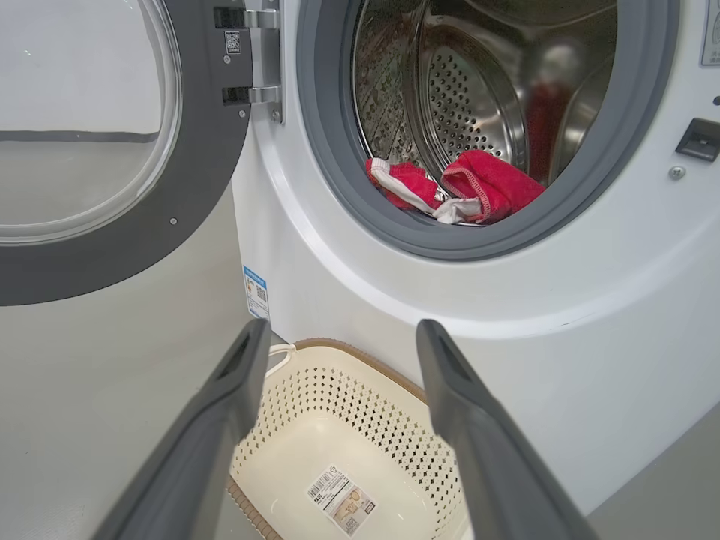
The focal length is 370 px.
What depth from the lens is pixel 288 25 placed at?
409 mm

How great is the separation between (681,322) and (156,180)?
0.48 meters

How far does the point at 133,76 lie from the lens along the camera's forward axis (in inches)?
13.55

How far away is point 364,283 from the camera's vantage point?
0.48 m

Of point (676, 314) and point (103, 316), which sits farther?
point (103, 316)

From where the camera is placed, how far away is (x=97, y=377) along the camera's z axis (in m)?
0.57

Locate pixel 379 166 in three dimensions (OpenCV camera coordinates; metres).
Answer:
(0.022, -0.127, 0.464)

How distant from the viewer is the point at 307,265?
0.52 metres

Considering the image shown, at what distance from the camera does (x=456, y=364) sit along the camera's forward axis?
0.09m

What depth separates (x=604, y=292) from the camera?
29.9cm

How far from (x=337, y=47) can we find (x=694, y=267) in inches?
15.38

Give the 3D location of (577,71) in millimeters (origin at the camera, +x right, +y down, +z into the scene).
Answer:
(309, -284, 564)

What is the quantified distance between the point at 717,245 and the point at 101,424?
0.71m

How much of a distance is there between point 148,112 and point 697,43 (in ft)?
1.42

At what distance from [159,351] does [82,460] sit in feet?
0.72

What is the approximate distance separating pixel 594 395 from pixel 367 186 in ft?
1.05

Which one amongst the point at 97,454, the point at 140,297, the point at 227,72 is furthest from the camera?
the point at 140,297

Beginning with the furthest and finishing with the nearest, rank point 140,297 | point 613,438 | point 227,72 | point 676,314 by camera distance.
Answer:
point 140,297 > point 227,72 > point 613,438 > point 676,314

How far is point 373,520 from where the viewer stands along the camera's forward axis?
1.473ft

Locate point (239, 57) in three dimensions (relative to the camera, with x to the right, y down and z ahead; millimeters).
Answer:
(-132, -230, 403)

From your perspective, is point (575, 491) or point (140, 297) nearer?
point (575, 491)

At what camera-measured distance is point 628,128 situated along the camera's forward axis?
258 mm

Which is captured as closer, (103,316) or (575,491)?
(575,491)
